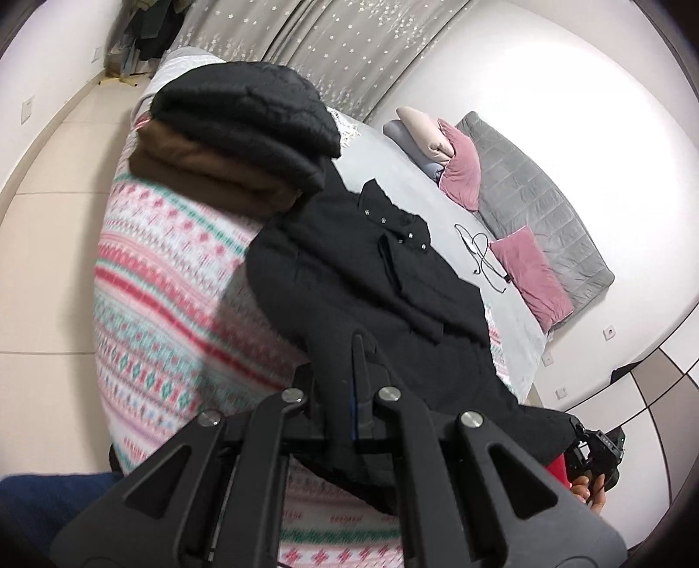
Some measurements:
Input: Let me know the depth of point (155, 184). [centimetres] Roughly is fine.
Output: 29 centimetres
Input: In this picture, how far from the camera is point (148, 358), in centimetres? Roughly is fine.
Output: 18 centimetres
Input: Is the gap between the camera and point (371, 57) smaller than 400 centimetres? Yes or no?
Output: Yes
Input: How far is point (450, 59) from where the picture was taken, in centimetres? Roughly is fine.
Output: 185 centimetres
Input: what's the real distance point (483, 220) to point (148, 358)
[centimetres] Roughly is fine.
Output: 204 centimetres
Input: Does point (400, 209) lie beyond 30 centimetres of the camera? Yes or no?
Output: Yes
